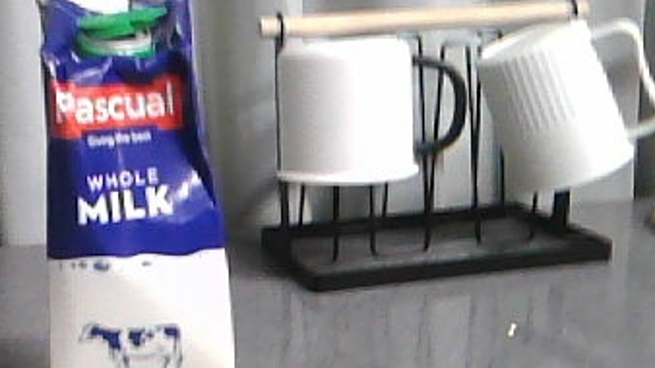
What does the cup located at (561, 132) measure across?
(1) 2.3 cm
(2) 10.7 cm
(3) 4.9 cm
2

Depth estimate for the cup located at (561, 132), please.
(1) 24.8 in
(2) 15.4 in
1

